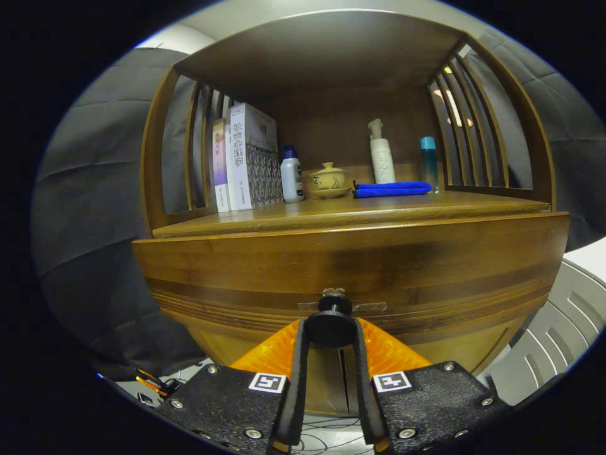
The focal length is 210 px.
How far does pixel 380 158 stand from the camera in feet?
1.305

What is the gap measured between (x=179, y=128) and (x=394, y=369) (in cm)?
116.5

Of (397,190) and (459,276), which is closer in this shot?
(459,276)

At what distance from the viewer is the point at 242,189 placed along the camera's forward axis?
36.7 cm

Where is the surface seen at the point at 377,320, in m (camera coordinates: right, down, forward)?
(0.069, 0.102, 0.170)

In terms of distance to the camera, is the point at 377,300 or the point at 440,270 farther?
the point at 377,300

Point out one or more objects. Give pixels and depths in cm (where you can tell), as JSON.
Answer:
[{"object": "teal bottle", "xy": [429, 162], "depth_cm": 36.1}, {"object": "wooden countertop", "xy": [354, 212]}, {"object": "round dark knob", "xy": [331, 328], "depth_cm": 13.0}, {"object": "small white bottle", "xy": [291, 176], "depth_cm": 40.7}, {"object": "white pump bottle", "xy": [382, 155], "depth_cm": 39.5}, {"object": "lidded ceramic pot", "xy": [329, 180], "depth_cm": 39.6}]

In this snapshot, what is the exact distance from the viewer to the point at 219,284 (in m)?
0.214

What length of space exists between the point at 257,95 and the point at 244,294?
1.910 feet

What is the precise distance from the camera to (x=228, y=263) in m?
0.202

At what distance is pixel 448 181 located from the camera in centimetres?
41.1

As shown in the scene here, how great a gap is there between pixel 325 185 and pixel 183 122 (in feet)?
3.024

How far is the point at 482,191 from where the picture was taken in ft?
0.866

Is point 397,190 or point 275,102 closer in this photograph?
point 397,190

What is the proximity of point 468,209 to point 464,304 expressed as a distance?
10.9 cm

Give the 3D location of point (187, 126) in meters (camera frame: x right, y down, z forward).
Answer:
(-0.233, -0.226, 0.309)

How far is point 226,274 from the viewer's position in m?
0.207

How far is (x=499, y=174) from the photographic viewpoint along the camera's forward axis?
0.682 feet
